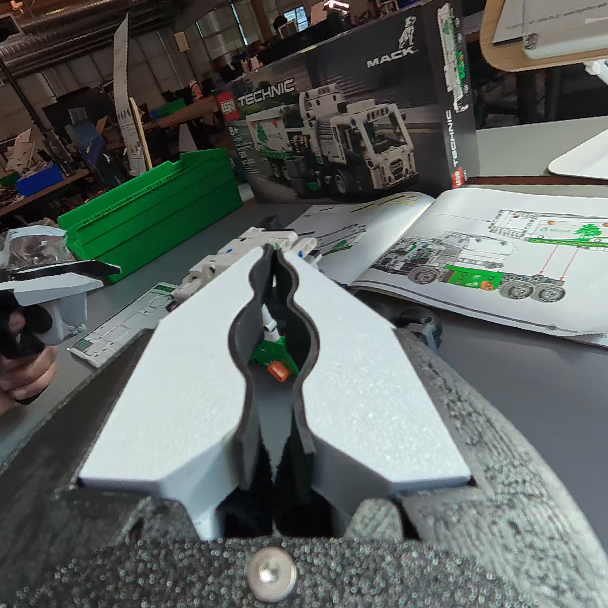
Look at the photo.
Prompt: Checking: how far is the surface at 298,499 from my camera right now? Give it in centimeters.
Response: approx. 21.9cm

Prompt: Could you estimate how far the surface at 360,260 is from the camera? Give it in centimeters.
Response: approx. 39.1cm

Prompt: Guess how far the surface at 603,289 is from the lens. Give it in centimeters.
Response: approx. 27.8cm

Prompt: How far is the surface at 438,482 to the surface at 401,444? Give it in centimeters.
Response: approx. 0.8cm

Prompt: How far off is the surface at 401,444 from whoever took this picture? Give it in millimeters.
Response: approx. 71mm

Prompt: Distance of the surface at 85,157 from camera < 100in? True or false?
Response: true

